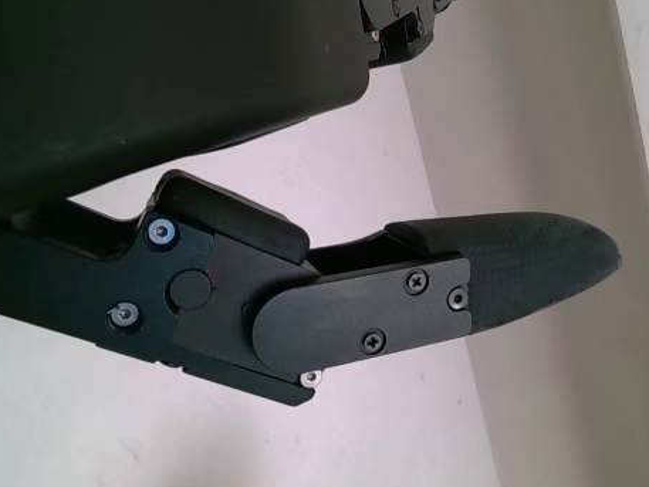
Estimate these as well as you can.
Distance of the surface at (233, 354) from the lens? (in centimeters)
8.6
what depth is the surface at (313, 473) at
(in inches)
13.9
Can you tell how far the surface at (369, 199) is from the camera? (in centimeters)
46.5
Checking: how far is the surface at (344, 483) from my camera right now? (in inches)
15.1
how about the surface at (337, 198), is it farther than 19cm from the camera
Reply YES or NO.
YES
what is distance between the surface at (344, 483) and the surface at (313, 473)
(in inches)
1.6
